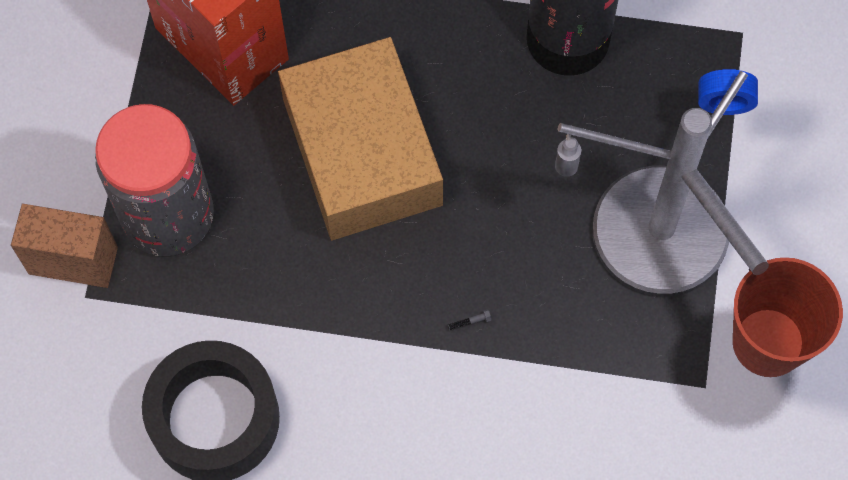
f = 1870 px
Taking depth into account, the jar @ (154, 179) and the plug @ (568, 157) are 0.33 meters apart.
The estimated depth of the jar @ (154, 179) from the camera is 1.50 meters.
As far as I can tell, the plug @ (568, 157) is 1.47 meters from the camera.
Looking through the camera, the spot at pixel (689, 73) is about 1.69 meters away.
Measured in 3D, the distance from the spot at pixel (110, 191) to the box @ (361, 138) is 0.22 meters.
As the crow flies, the spot at pixel (194, 463) to the spot at pixel (585, 7) is 0.50 meters.
Depth comparison of the spot at pixel (378, 217) and the spot at pixel (694, 131): the farther is the spot at pixel (378, 217).
The camera sees the box @ (361, 138) at a depth of 1.61 meters.
